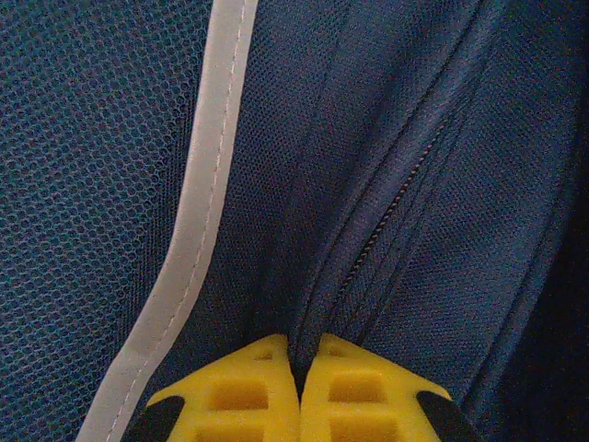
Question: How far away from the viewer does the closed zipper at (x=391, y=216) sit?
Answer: 8.8 cm.

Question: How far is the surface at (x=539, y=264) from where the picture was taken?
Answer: 10.8 cm.

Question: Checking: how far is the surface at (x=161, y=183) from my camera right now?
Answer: 9.6 cm.

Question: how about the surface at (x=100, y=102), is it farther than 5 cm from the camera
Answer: Yes.

